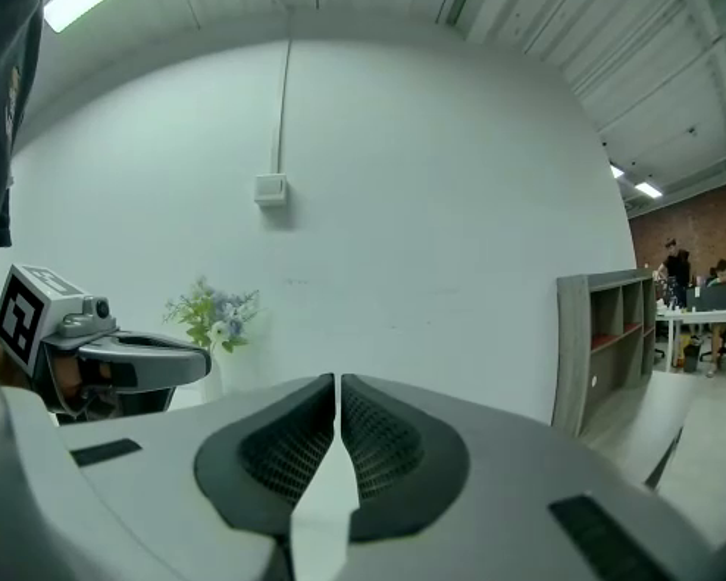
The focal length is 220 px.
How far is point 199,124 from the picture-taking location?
1.879ft

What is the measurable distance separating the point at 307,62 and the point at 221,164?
0.627 m

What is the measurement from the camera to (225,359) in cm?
58.1

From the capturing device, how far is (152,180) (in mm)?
540

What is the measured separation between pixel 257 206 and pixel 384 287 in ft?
1.537

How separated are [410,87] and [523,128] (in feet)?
2.064

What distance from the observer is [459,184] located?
735 mm

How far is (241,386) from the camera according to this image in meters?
0.585

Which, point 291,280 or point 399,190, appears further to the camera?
point 399,190

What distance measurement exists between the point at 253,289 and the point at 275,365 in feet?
0.766

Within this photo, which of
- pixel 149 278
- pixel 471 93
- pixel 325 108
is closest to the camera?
pixel 149 278

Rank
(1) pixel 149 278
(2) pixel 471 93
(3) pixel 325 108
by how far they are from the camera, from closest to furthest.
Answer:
(1) pixel 149 278
(3) pixel 325 108
(2) pixel 471 93

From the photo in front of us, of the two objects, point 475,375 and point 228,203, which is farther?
point 475,375

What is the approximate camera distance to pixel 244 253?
0.601 meters

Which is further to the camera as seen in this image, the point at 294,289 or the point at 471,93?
the point at 471,93

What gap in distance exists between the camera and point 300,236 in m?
0.631

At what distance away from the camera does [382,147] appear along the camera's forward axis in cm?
68.9

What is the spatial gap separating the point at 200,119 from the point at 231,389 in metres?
0.995

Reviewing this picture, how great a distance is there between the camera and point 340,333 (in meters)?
0.641

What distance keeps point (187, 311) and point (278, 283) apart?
0.852ft

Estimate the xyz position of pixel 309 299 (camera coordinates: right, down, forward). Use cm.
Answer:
(-15.4, 2.7, 63.0)

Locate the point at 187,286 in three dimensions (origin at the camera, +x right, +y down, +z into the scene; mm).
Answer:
(-543, 0, 567)

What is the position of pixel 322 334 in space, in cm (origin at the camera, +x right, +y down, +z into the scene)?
(-11.5, 12.9, 63.3)
